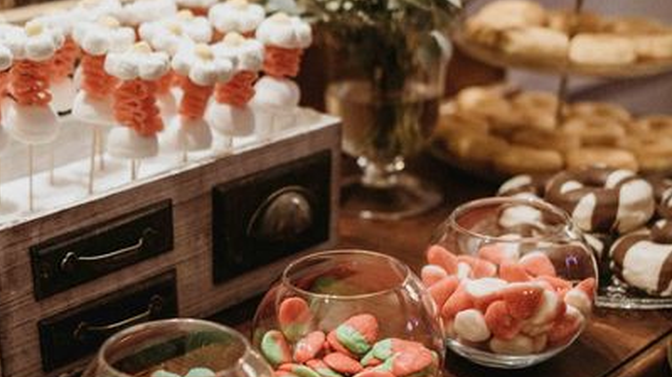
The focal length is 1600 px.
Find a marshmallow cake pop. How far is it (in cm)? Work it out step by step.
Location: (135, 103)
Opposite edges: (132, 177), (138, 42)
Size in the image = √((138 - 132)² + (177 - 42)²) = 135 px
True size ≈ 8.6 cm
Distance from the camera = focal length × true size / size in the image = 1600 × 8.6 / 135 = 101.9 cm
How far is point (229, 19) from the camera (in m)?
1.079
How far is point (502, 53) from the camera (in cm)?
136.7
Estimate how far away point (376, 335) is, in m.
0.982
